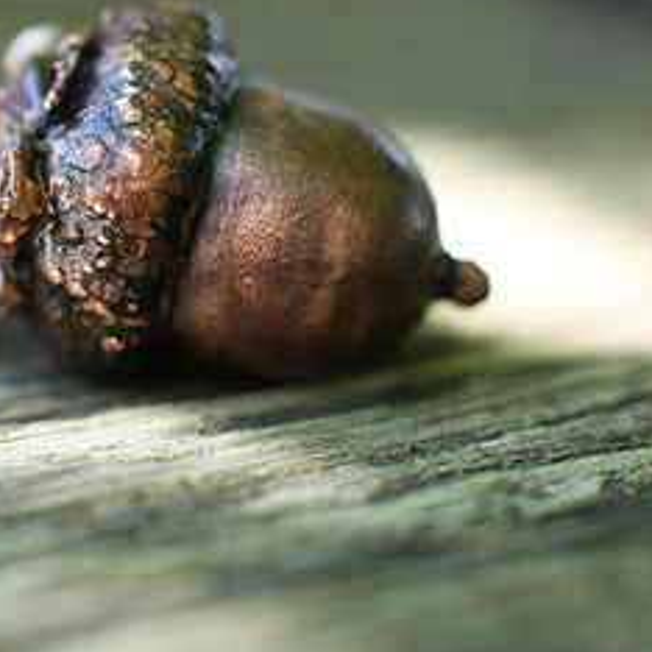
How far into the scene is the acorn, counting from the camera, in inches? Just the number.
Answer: 3.2
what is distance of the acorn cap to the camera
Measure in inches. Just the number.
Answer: 3.2
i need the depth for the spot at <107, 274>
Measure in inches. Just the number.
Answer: 3.2
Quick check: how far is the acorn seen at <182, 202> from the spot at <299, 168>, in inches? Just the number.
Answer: 0.2
